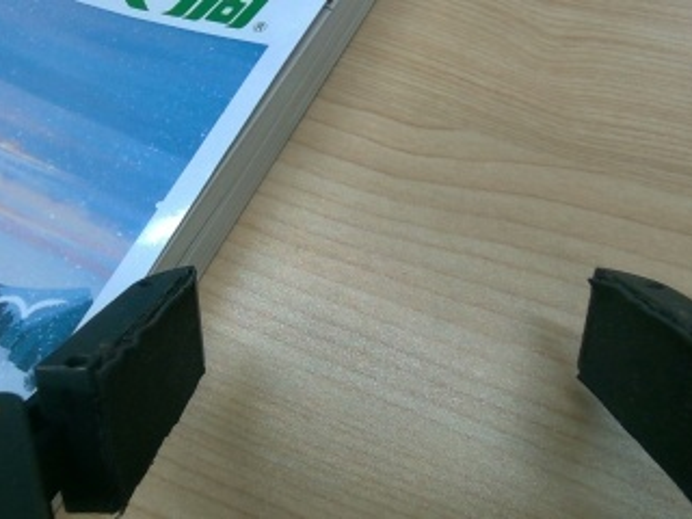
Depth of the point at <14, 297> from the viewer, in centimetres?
10.3 centimetres

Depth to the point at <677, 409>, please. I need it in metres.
0.068 metres

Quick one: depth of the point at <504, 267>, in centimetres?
11.8 centimetres

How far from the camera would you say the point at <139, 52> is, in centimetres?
13.2 centimetres

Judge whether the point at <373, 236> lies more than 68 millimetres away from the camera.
yep

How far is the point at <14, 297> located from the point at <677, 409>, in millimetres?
128 millimetres

